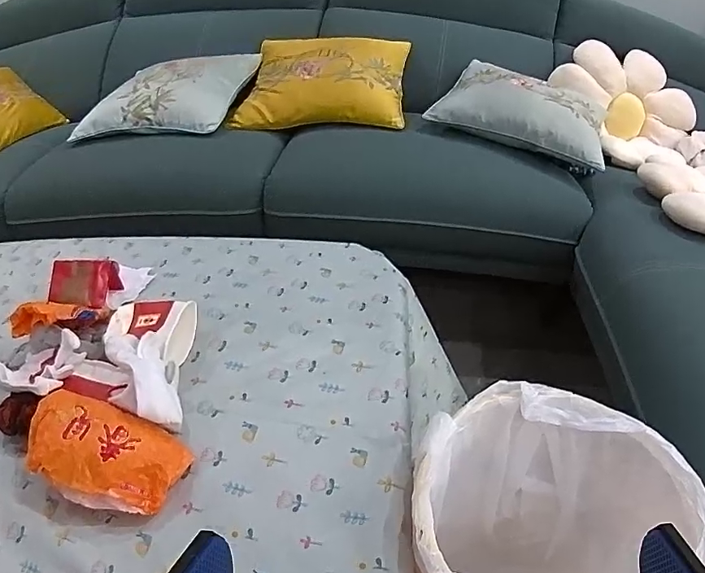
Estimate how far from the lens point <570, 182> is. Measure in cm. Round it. 107 cm from the camera.
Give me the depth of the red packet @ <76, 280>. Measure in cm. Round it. 53 cm, roughly.
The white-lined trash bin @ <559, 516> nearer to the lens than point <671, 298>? yes
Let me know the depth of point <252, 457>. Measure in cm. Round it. About 39 cm from the camera.
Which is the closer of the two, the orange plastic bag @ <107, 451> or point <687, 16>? It's the orange plastic bag @ <107, 451>.
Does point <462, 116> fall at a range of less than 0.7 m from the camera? no
